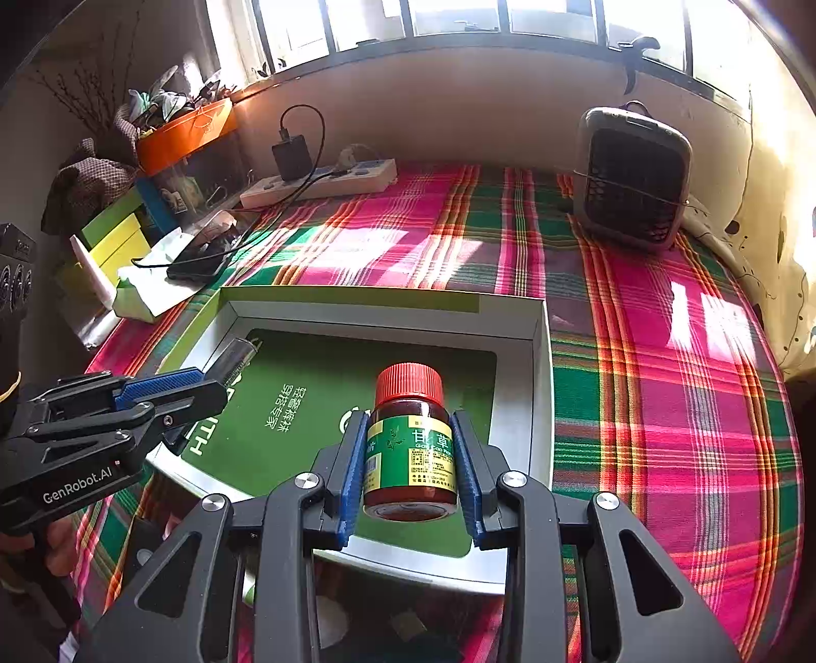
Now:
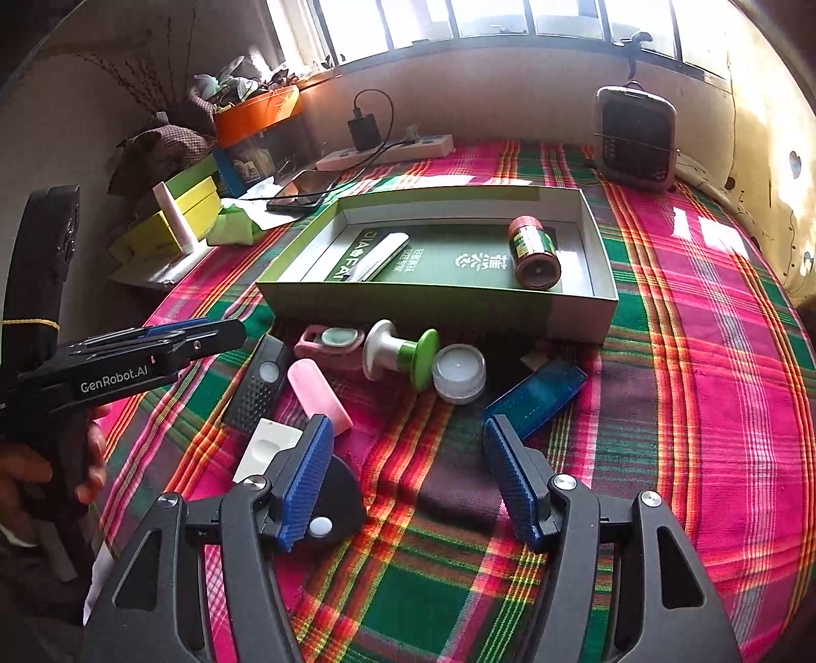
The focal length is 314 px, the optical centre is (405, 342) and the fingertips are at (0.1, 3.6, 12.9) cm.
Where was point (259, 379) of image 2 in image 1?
[138, 563]
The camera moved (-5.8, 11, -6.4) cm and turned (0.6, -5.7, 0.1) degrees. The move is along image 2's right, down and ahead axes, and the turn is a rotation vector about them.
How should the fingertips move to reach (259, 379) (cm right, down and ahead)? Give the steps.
Same point in image 1: (138, 563)
Lens distortion: too large to triangulate
Depth ≈ 17.2 cm
Right of the camera ≈ -8.7 cm
Down from the camera ≈ 2.2 cm
From the fingertips = (right, down, depth) − fingertips = (-8.7, 2.2, 17.2) − (0.1, 3.6, 12.9) = (-8.8, -1.4, 4.3) cm
If I closed now, would that point be between the fingertips? no
